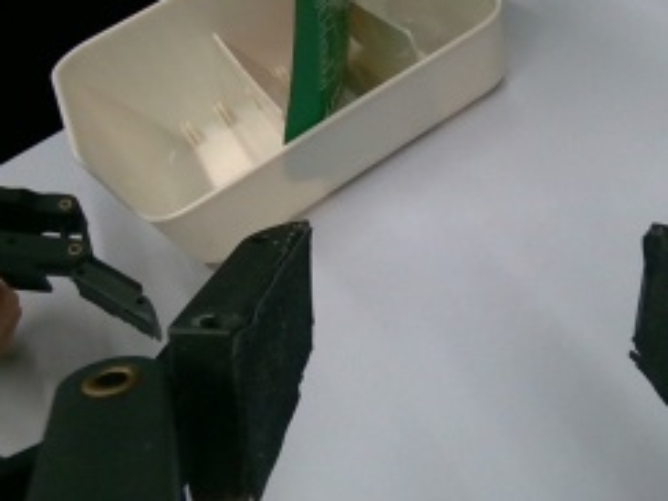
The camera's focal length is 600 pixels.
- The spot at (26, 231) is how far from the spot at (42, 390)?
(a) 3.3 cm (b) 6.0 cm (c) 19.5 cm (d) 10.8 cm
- d
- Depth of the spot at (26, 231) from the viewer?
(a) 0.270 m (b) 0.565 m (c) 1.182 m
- a
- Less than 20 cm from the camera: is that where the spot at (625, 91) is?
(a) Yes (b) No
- b
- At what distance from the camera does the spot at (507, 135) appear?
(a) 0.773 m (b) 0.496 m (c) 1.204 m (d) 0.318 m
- d
